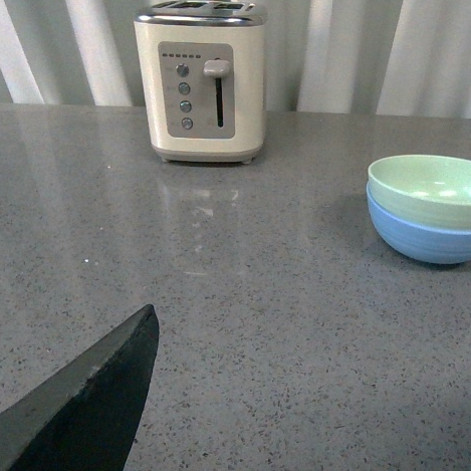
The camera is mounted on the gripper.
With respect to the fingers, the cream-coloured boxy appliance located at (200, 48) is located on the left.
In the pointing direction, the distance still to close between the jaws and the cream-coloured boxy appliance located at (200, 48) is 41.8 cm.
